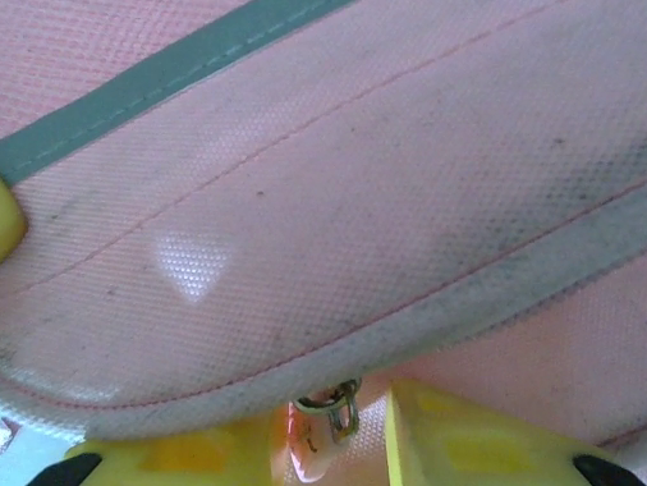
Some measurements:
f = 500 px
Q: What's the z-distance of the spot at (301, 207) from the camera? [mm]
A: 77
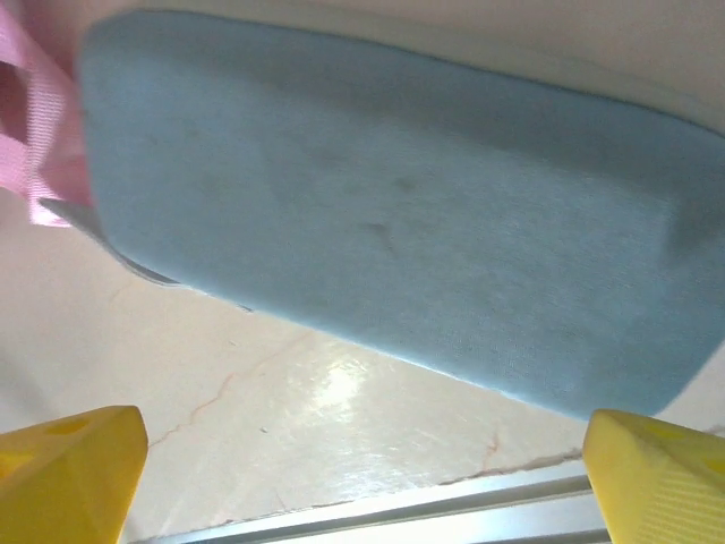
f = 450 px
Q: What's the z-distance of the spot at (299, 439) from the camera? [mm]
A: 206
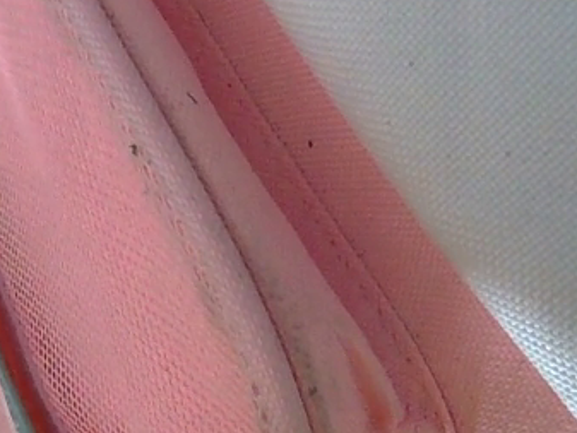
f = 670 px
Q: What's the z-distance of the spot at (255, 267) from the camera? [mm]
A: 93
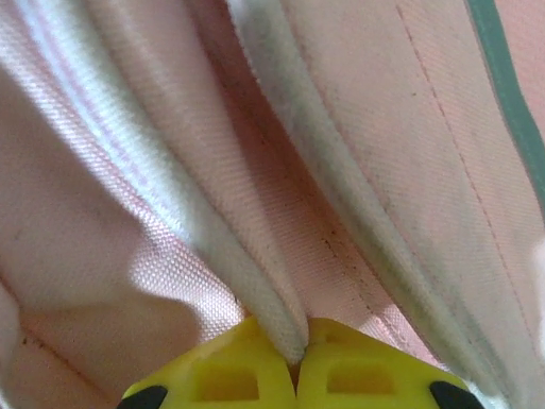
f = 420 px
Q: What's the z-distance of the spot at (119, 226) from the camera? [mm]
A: 83
